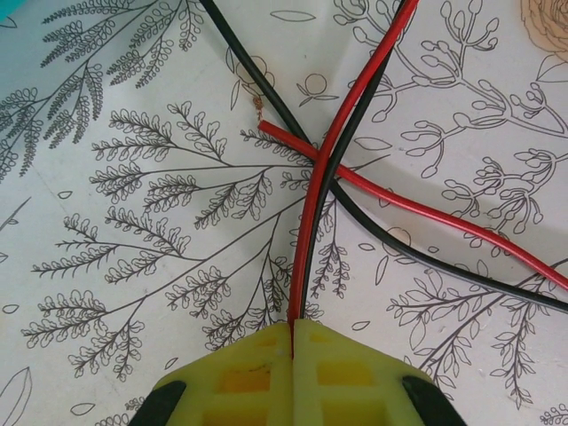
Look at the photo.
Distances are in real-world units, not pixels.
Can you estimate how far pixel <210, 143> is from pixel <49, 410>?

Pixel <210, 143> lies at a distance from pixel <49, 410> of about 9.3 cm.

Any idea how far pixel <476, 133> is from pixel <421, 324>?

A straight line from pixel <476, 133> to pixel <421, 324> would be 6.2 cm long.

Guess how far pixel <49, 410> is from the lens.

Along the camera's viewing axis, pixel <49, 410> is 10.2 cm out.

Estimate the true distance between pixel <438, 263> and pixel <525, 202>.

From pixel <438, 263> to pixel <525, 202> it is 3.4 cm.

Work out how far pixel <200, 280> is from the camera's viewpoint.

Pixel <200, 280> is at a depth of 10.4 cm.

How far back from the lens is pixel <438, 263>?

From the viewpoint of this photo, pixel <438, 263> is 10.5 cm away.

